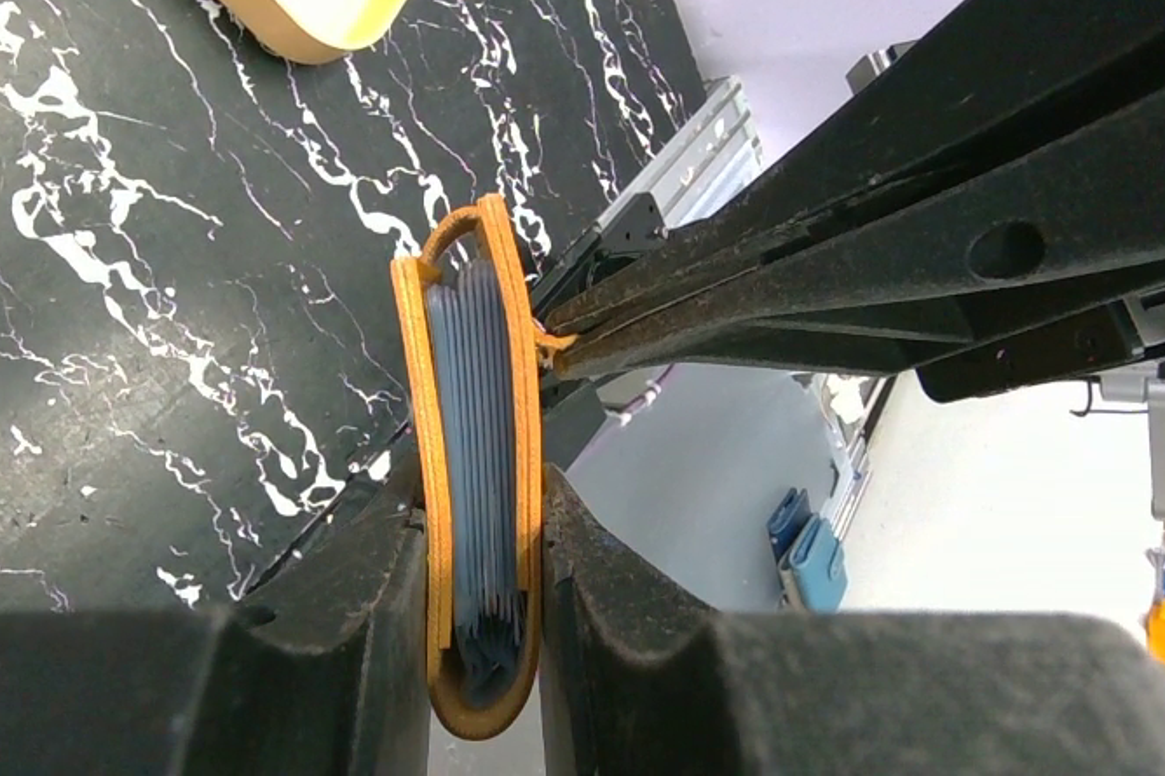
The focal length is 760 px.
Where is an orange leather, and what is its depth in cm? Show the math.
Location: (482, 218)
Opposite edges: (472, 207), (517, 713)
Size in pixels = √((517 − 472)² + (713 − 207)²) = 508 px
True size ≈ 7.2 cm
Distance from the camera = focal length × true size / size in pixels = 760 × 7.2 / 508 = 10.8 cm
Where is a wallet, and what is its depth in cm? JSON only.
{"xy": [811, 567], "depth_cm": 77.6}
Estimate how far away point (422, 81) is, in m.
0.46
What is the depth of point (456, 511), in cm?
10.9
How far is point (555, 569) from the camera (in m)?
0.09
